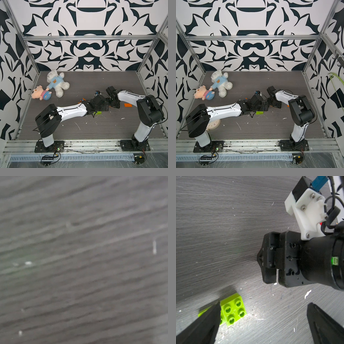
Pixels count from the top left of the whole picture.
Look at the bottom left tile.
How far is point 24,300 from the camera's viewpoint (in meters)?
0.08

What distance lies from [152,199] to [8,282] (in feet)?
0.17

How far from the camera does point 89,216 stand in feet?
0.24

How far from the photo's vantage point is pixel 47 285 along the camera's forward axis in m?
0.08

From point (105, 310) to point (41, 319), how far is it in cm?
2.3

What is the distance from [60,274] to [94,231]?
0.69 inches

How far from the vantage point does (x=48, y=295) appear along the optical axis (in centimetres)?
7.6

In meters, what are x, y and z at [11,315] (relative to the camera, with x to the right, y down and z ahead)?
(-0.026, 0.019, 0.077)

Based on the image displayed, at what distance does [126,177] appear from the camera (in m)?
0.07

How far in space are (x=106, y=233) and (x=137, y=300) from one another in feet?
0.08

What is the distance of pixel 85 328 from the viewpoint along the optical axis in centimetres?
7.8

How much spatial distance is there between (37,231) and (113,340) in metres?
0.04

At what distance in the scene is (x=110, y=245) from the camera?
74 mm

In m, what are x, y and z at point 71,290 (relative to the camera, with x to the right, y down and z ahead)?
(-0.004, 0.010, 0.076)

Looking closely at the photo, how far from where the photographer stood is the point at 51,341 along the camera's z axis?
0.257 ft

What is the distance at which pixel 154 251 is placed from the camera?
0.246 feet

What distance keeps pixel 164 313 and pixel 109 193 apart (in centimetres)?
4.2

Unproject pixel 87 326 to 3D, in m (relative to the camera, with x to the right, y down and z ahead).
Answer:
(0.001, 0.023, 0.078)
